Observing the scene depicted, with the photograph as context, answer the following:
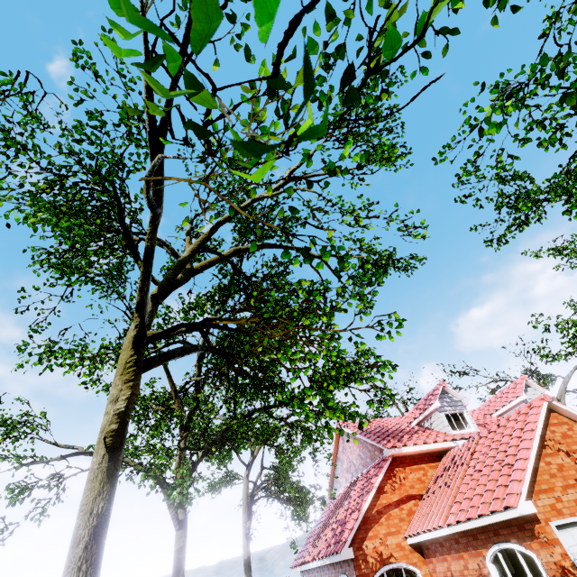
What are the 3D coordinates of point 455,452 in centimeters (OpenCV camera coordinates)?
(754, 737, 1300)

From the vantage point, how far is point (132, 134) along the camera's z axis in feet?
23.3

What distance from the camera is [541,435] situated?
9.12 meters

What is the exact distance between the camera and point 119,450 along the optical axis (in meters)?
5.32

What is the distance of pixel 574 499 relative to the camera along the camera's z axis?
310 inches

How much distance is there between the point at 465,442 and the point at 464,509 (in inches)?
174

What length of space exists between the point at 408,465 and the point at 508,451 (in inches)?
220

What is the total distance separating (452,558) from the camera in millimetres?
9867

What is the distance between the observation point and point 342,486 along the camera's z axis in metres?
19.0

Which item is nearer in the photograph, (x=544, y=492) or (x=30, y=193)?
(x=30, y=193)

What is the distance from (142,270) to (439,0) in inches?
221

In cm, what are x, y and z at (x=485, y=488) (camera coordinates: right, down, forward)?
(616, 624, 902)

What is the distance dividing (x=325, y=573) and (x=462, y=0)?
19146 millimetres

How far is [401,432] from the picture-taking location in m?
15.7

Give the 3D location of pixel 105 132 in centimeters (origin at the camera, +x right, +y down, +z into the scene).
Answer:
(-464, -398, 734)

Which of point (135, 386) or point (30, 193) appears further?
point (30, 193)

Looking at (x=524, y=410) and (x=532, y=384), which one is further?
(x=532, y=384)

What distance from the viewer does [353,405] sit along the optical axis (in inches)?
275

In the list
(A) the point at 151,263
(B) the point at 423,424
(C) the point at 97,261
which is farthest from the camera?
(B) the point at 423,424

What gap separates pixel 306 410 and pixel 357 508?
8926mm

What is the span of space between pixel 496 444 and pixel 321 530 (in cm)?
1128

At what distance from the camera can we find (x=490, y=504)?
8211 mm

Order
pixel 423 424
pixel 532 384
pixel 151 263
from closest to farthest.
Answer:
pixel 151 263 → pixel 423 424 → pixel 532 384
